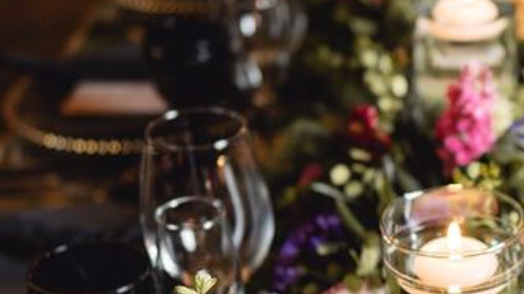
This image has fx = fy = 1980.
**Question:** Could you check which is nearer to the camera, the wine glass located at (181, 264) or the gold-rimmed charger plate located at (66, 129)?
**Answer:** The wine glass.

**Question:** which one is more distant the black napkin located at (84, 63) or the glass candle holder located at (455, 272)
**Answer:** The black napkin.

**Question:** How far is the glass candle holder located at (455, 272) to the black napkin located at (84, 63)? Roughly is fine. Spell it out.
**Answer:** Eighty-nine centimetres.

